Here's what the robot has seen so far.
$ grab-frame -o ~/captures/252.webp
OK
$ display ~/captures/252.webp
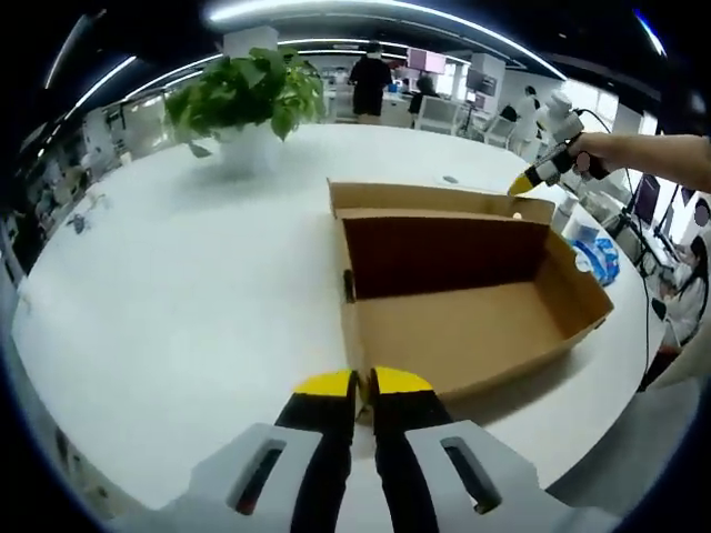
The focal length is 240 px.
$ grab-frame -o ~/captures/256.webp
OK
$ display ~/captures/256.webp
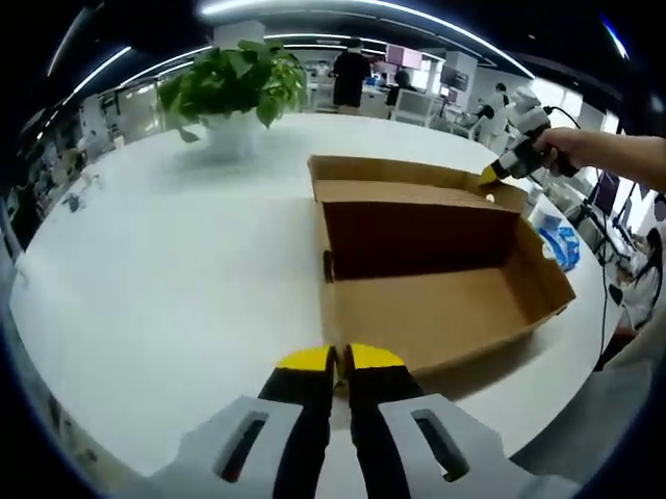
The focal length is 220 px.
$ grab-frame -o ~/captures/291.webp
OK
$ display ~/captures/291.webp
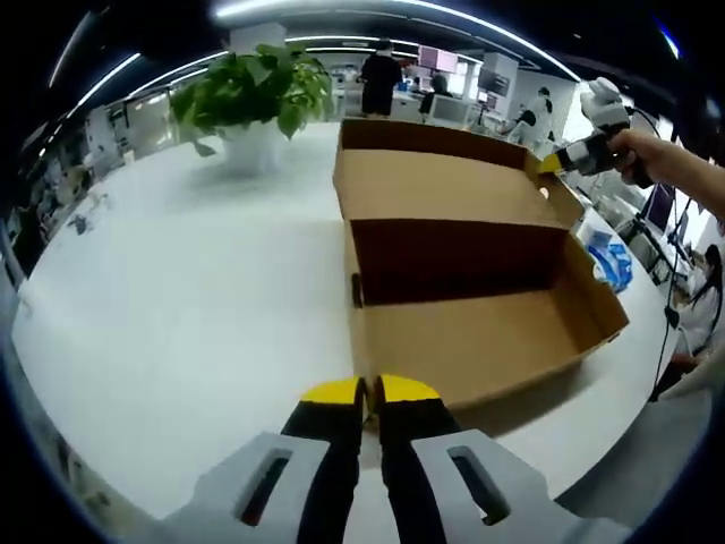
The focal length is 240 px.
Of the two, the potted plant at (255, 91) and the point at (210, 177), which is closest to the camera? The potted plant at (255, 91) and the point at (210, 177) differ in depth, and the closer of them is the potted plant at (255, 91).
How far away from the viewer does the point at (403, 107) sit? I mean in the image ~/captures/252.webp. Judging by eye, the point at (403, 107) is 7.9 ft from the camera.
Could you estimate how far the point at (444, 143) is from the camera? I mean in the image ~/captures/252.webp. The distance from the camera to the point at (444, 143) comes out to 2.6 ft.
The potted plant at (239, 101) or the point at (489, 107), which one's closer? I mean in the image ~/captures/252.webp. Between the potted plant at (239, 101) and the point at (489, 107), the nearer to the camera turns out to be the potted plant at (239, 101).
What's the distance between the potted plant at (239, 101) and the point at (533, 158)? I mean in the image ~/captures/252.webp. The actual distance between the potted plant at (239, 101) and the point at (533, 158) is close to 14.1 ft.
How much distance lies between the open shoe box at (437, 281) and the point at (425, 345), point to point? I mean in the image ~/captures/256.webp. The estimated distance from the point at (425, 345) to the open shoe box at (437, 281) is 0.3 ft.
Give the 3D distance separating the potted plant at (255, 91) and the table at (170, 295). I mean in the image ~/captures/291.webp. Measured point to point, the potted plant at (255, 91) and the table at (170, 295) are 1.2 ft apart.
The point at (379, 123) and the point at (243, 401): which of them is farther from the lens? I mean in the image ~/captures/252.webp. From the camera's viewpoint, the farther of the point at (379, 123) and the point at (243, 401) is the point at (379, 123).
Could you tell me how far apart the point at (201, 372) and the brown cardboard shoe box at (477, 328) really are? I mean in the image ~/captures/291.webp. The point at (201, 372) and the brown cardboard shoe box at (477, 328) sit about 0.9 ft from each other.
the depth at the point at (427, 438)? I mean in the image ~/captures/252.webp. The z-distance from the camera to the point at (427, 438) is 0.2 ft.
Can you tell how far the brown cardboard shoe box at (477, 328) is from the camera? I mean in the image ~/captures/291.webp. The brown cardboard shoe box at (477, 328) is at a depth of 0.7 ft.
